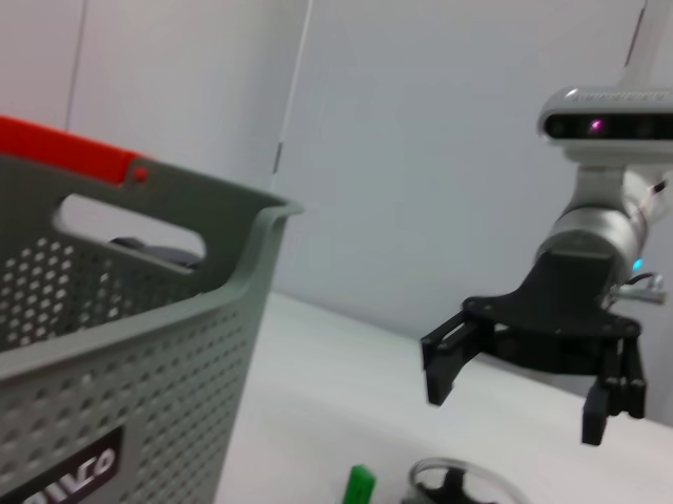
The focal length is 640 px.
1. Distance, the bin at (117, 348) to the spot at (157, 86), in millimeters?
435
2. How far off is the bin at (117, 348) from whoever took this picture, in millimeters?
214
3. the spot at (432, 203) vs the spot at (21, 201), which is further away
spot at (432, 203)
